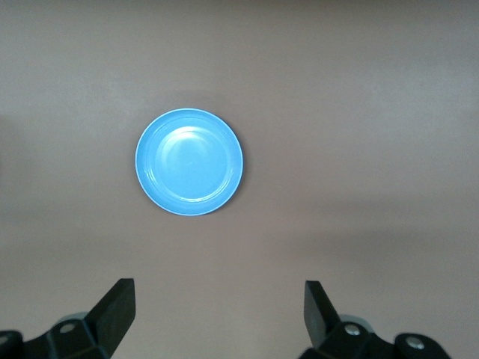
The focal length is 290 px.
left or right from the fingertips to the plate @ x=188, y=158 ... Left.
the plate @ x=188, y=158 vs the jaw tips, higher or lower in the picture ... Higher.
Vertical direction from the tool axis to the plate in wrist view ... Up.
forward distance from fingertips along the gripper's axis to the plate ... 39.4 centimeters.
